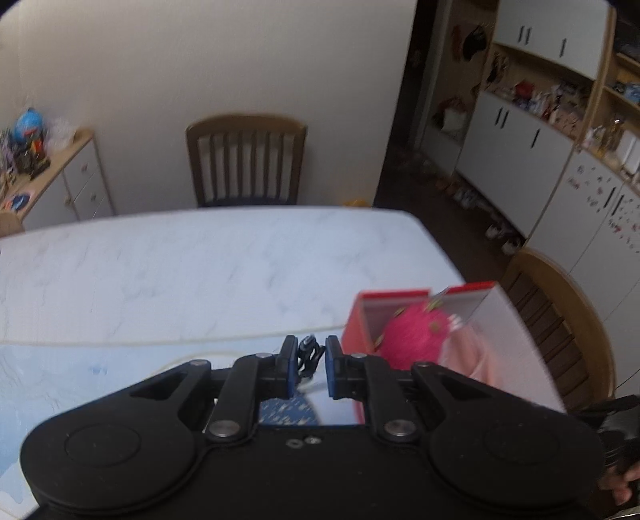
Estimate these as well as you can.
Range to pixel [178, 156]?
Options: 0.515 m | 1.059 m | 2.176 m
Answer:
1.059 m
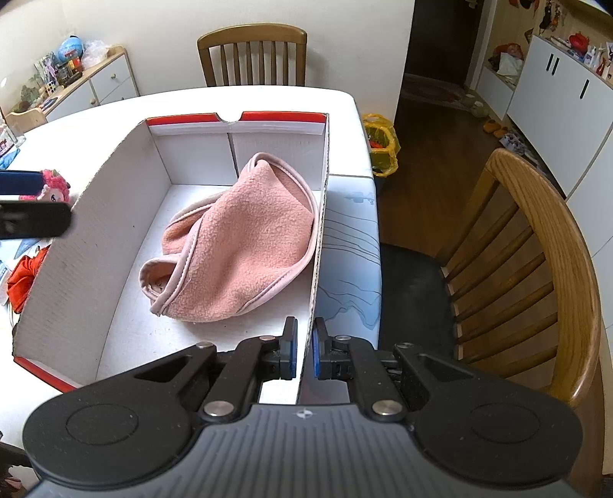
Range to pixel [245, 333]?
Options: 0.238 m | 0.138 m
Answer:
0.238 m
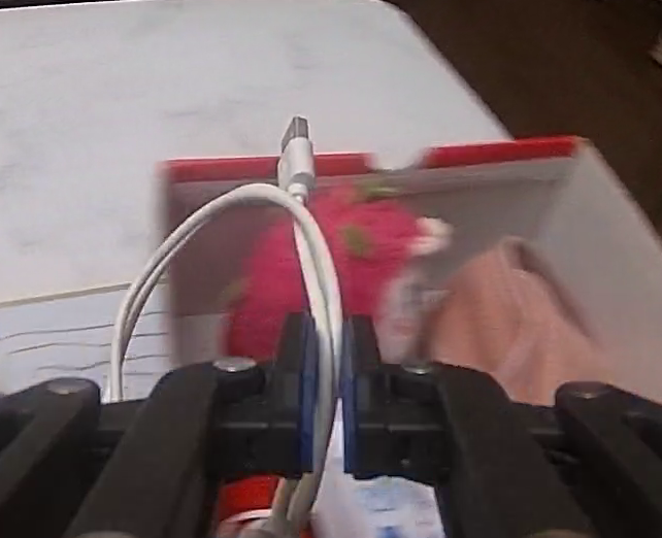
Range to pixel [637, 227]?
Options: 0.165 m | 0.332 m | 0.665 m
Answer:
0.332 m
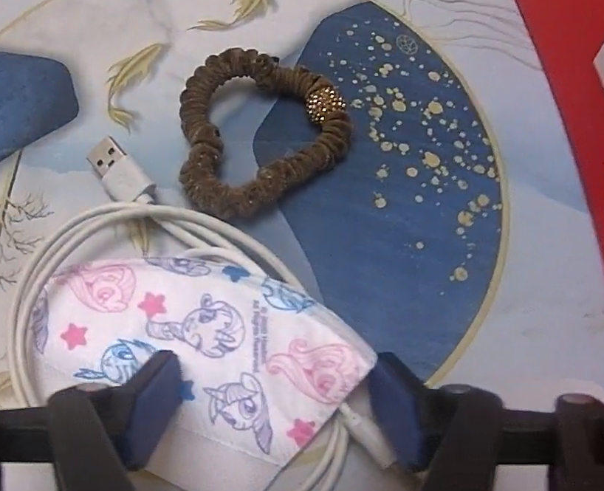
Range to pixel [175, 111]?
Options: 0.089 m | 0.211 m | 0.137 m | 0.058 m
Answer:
0.211 m
